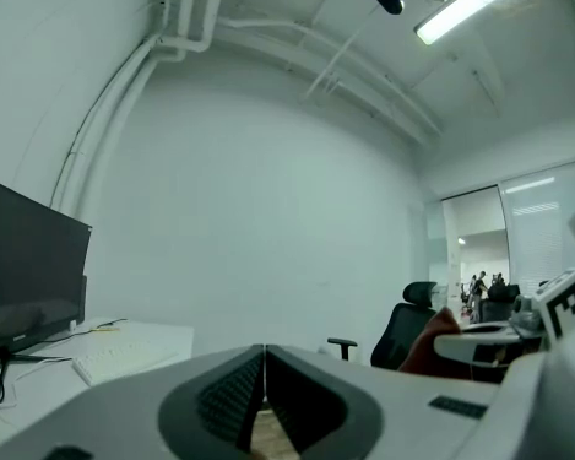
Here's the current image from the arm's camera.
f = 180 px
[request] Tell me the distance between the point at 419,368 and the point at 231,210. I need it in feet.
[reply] 4.1 ft
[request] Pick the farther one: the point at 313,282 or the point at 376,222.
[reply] the point at 376,222
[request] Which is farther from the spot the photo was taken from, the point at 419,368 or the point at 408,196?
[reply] the point at 408,196
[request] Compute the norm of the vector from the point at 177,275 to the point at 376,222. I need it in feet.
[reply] 6.6 ft
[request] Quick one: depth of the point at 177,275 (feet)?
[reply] 3.2 ft
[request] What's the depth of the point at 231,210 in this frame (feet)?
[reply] 4.1 ft
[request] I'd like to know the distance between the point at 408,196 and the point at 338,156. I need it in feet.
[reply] 4.8 ft
